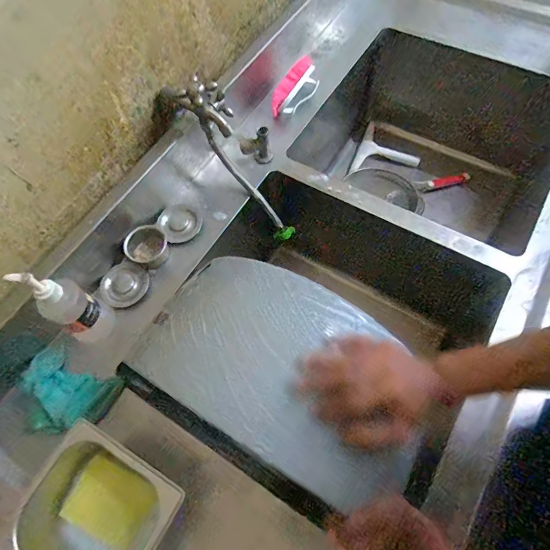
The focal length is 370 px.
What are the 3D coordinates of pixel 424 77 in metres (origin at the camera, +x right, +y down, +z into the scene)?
(0.400, -0.528, 0.988)

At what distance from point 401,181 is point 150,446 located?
0.940 metres

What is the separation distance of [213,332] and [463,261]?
482 mm

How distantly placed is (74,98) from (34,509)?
0.545 m

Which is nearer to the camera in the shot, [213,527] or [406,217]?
[213,527]

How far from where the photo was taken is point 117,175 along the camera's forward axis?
66.1 cm

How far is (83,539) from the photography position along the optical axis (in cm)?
48.2

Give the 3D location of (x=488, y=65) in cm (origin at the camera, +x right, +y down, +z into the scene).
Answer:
(51.6, -50.7, 89.6)

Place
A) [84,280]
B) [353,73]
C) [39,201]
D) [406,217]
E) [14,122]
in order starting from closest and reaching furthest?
[14,122], [39,201], [84,280], [406,217], [353,73]

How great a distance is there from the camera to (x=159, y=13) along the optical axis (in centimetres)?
57.8

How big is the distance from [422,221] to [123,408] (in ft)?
1.989

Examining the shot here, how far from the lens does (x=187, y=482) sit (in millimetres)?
528

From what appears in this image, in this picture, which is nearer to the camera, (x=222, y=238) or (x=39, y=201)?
(x=39, y=201)

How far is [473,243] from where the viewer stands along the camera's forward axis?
0.660 metres

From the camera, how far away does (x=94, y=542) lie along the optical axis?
0.487 metres

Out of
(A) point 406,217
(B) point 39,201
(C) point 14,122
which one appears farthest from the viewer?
(A) point 406,217

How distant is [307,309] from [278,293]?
0.042 m

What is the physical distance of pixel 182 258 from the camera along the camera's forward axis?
0.694 m

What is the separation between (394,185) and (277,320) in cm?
79.5

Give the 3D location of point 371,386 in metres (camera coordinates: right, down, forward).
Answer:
(0.107, 0.124, 0.412)

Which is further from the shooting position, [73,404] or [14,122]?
[73,404]

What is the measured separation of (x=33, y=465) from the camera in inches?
22.00

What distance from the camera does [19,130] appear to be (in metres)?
0.482
